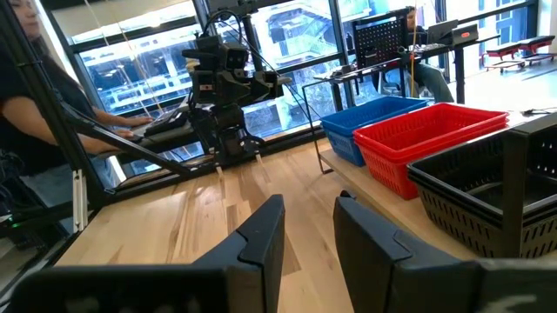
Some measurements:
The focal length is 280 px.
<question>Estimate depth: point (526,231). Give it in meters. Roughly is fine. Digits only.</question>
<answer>0.2</answer>
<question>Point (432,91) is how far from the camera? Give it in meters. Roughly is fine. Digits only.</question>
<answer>2.9</answer>
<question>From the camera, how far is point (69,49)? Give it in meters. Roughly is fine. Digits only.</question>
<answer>3.1</answer>
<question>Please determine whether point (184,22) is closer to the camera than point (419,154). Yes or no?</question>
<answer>no</answer>
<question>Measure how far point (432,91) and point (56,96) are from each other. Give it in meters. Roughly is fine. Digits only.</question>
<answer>3.1</answer>
